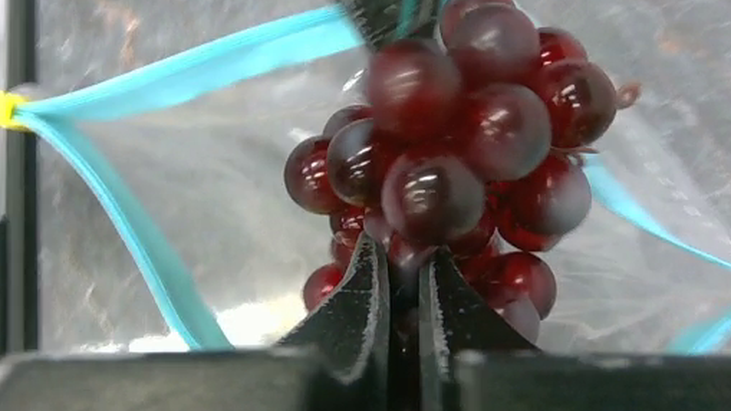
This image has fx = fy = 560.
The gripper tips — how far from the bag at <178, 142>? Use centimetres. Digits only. 26.2
